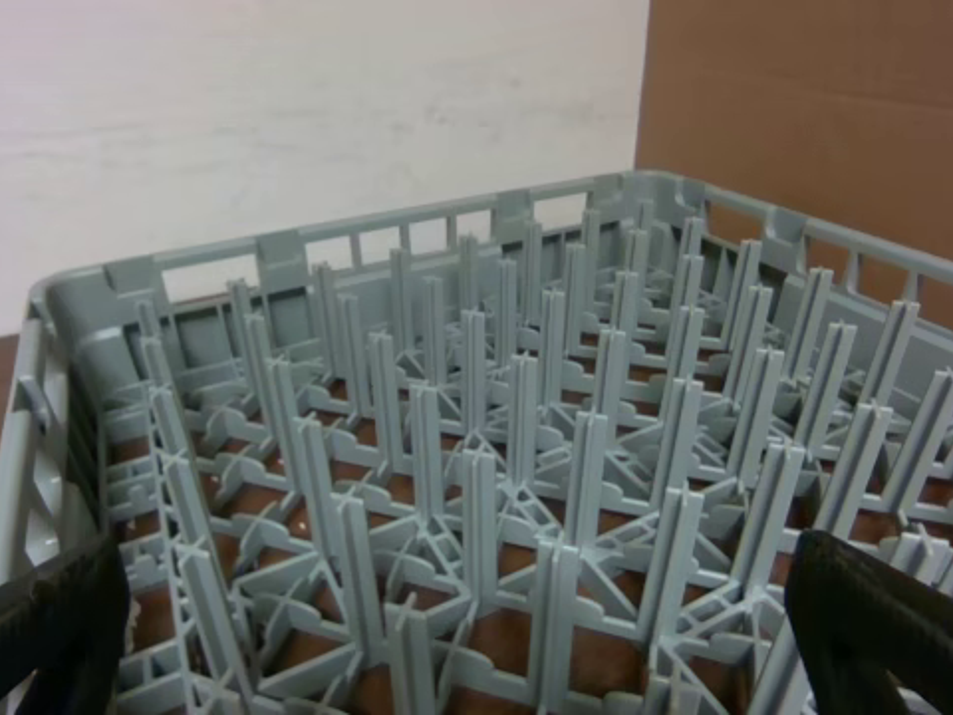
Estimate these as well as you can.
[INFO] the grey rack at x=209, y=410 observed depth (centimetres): 39.9
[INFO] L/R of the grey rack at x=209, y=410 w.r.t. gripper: left
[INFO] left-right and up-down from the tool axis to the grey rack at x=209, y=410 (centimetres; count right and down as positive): (-15.8, 12.5)
